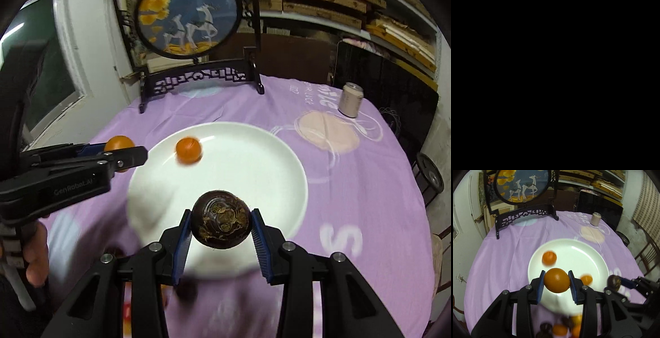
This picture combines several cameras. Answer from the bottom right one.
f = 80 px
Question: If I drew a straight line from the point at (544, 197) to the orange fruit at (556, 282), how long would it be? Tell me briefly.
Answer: Straight line: 114.5cm.

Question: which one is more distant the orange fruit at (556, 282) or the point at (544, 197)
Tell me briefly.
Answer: My answer is the point at (544, 197).

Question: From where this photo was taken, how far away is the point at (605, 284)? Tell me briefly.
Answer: Roughly 19.9cm.

